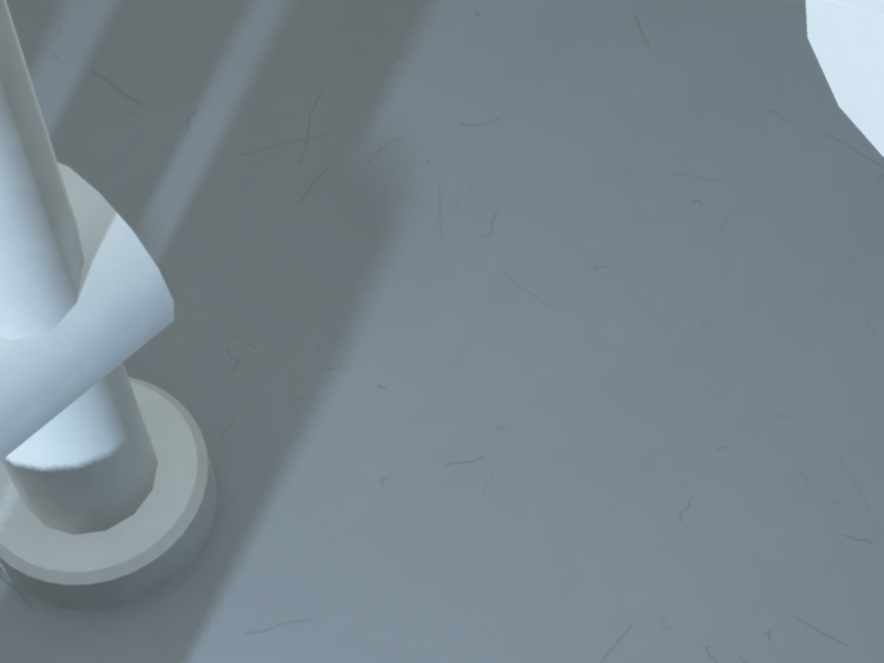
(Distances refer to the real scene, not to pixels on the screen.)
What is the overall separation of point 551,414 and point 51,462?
235mm

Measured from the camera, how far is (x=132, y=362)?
81.0cm

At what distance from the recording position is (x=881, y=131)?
1.197ft

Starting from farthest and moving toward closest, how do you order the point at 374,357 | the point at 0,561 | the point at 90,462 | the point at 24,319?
the point at 374,357
the point at 0,561
the point at 90,462
the point at 24,319

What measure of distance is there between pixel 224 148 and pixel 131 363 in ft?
0.436

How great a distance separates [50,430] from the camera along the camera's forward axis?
2.132 ft

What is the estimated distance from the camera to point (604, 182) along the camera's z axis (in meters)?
0.858

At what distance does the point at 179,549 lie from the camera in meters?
0.732

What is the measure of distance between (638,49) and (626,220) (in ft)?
0.366

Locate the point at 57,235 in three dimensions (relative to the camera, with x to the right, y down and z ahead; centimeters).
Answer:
(-12.8, -3.2, 57.1)

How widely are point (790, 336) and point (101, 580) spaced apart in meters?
0.335

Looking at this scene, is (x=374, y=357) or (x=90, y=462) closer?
(x=90, y=462)

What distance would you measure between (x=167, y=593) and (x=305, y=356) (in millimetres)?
132

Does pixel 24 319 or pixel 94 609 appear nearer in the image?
pixel 24 319

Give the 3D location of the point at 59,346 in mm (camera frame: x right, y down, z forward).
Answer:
(-134, 5, 603)

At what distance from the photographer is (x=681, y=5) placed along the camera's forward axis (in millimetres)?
920

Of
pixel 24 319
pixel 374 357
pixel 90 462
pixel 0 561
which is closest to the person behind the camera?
pixel 24 319

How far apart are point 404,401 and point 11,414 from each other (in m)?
0.235

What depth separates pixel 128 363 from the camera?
80.9cm

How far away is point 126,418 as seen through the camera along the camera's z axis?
0.683 m

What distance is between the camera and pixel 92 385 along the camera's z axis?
2.075 feet

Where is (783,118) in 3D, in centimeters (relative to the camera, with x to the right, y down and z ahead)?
(17.4, -10.9, 87.7)

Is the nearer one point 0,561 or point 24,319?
point 24,319
